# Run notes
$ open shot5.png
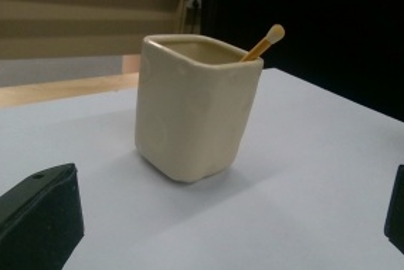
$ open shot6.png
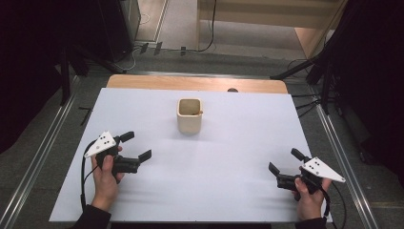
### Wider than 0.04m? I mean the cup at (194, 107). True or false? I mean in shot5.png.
true

